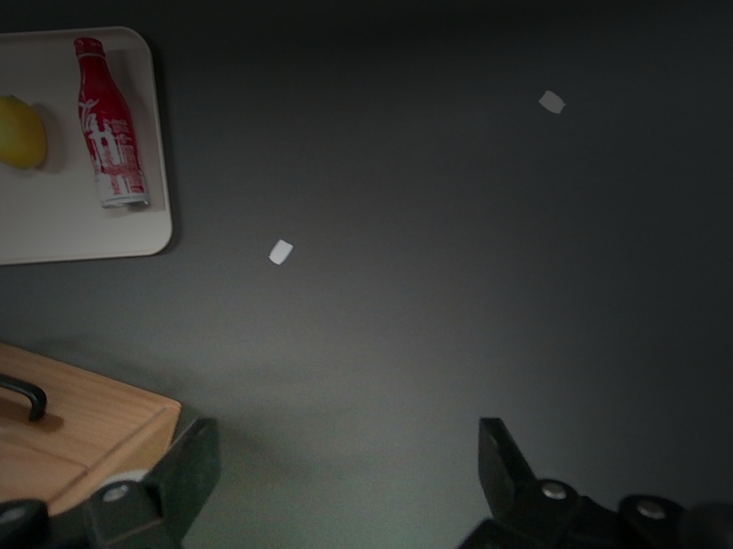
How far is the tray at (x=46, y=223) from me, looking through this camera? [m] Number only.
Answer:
0.545
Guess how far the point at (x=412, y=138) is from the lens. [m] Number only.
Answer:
0.534
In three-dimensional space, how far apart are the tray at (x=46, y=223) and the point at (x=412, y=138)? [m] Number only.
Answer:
0.467
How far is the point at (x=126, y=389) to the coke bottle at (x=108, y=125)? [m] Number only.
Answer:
0.316
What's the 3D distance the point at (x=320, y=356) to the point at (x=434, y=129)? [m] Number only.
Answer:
0.315
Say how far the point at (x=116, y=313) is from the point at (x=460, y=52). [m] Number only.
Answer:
0.535
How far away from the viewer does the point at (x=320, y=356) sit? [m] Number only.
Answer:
0.562
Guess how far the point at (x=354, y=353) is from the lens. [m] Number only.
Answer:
0.562
